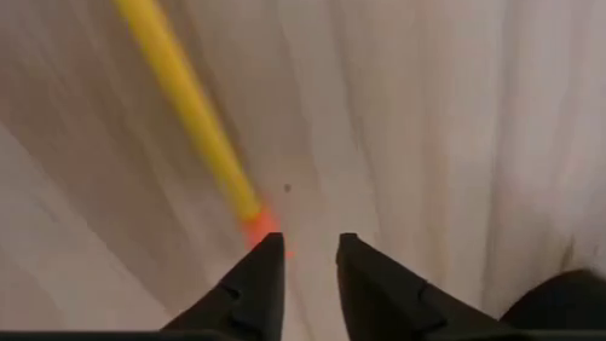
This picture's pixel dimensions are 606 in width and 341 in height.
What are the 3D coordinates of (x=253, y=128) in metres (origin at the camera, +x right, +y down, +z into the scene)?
(-0.015, -0.012, 0.115)

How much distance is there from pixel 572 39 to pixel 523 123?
0.032m

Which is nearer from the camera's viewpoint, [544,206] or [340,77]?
[340,77]

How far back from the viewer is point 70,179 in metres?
0.102

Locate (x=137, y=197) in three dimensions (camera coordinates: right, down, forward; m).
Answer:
(-0.048, 0.008, 0.111)

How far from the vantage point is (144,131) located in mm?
103

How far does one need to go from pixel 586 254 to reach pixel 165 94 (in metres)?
0.229

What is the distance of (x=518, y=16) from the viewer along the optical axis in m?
0.130

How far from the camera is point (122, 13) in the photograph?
0.089 m

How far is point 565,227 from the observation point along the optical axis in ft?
0.648

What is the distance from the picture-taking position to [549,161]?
170 millimetres

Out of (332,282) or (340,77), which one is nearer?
(340,77)

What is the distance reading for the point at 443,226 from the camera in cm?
16.5

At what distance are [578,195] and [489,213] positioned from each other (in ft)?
0.169

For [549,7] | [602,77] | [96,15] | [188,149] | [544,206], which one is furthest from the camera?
[544,206]

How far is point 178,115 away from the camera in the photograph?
0.344ft

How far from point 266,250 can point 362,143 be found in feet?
0.185

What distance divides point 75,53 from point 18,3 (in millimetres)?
14

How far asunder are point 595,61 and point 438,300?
0.133 meters

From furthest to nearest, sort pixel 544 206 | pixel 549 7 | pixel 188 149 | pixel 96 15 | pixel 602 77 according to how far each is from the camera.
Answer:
pixel 544 206
pixel 602 77
pixel 549 7
pixel 188 149
pixel 96 15

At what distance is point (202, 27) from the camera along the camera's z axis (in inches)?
3.83

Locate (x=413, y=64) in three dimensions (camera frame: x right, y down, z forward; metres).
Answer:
(0.034, -0.033, 0.124)

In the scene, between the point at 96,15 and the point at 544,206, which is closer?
the point at 96,15
